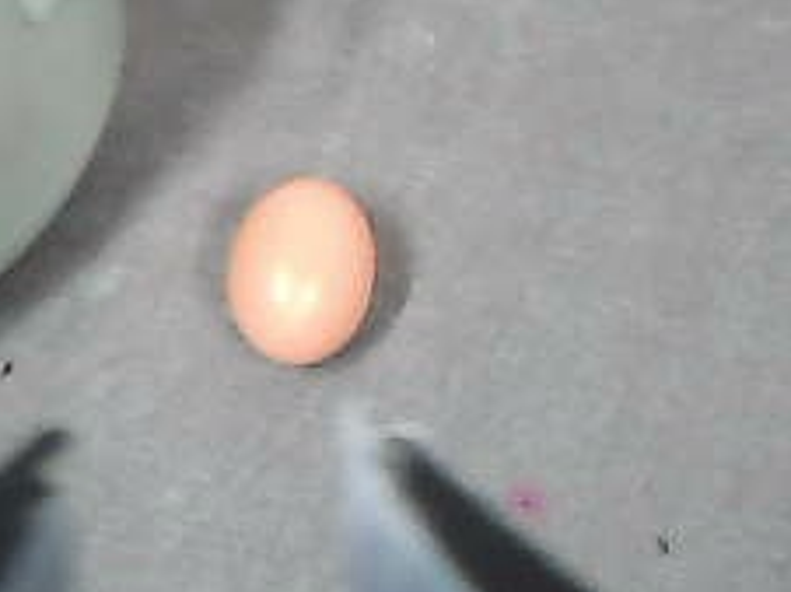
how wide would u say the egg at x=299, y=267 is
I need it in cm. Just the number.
4.1
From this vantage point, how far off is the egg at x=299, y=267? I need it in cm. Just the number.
44.6
